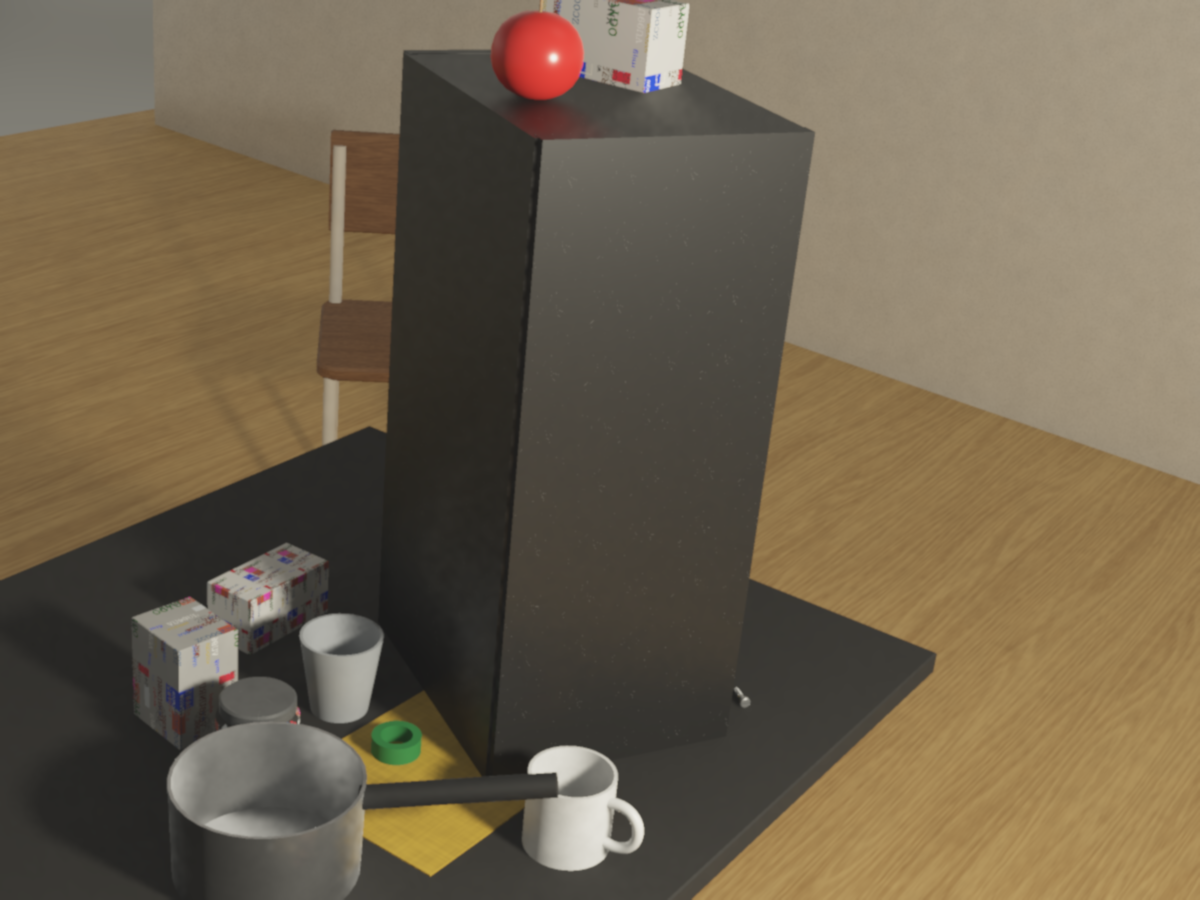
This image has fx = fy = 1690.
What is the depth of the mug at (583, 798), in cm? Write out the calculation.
Actual span ≈ 11.0 cm
Edge pixels: (583, 748), (583, 868)
Span in pixels = 868 - 748 = 120 px
Distance = focal length · actual span / span in pixels = 1690 · 11.0 / 120 = 154.9 cm
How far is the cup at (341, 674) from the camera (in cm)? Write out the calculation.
Actual span ≈ 11.1 cm
Edge pixels: (341, 614), (341, 722)
Span in pixels = 722 - 614 = 108 px
Distance = focal length · actual span / span in pixels = 1690 · 11.1 / 108 = 173.7 cm
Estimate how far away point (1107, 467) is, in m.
4.530
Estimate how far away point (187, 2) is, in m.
6.466
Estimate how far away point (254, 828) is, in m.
1.540
